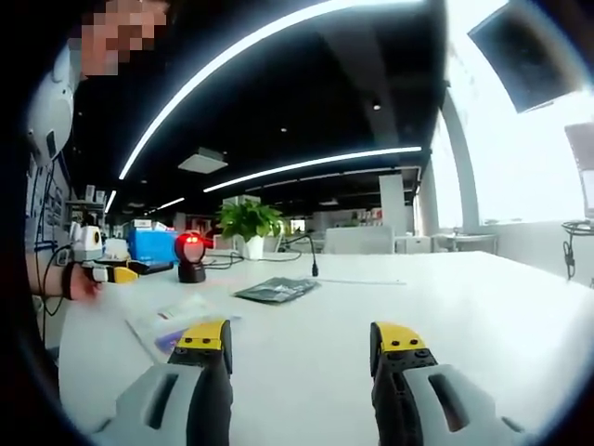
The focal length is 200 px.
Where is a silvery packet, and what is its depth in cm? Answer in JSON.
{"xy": [277, 290], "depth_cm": 39.8}
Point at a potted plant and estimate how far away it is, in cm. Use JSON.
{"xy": [251, 228], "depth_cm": 94.2}
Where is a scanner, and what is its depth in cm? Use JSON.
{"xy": [191, 252], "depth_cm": 45.9}
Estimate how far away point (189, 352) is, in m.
0.063
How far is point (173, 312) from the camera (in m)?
0.239
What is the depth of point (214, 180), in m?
4.955
